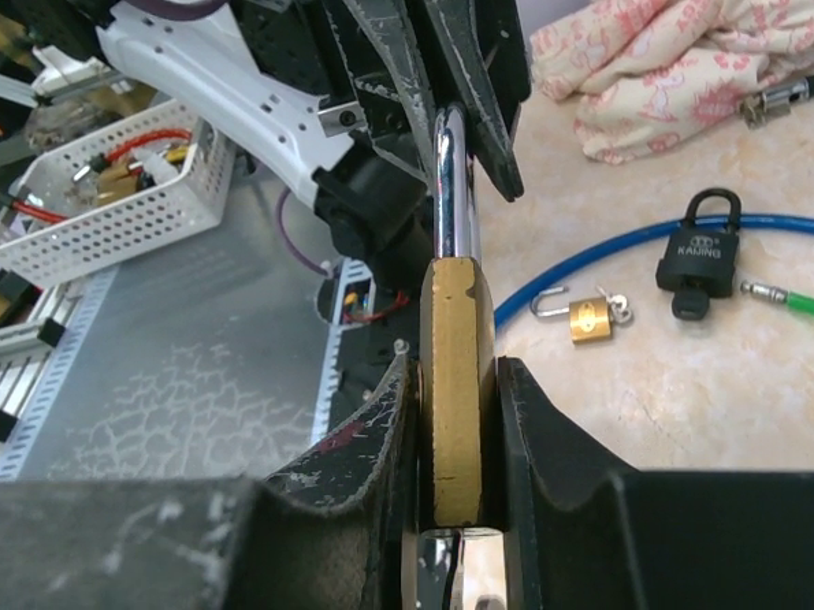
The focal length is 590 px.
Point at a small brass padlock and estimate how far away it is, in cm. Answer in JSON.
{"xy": [599, 312], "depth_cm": 46.9}
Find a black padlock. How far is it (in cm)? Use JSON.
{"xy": [697, 264], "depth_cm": 44.5}
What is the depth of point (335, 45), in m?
0.200
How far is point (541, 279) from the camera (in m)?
0.509
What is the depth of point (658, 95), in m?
0.528
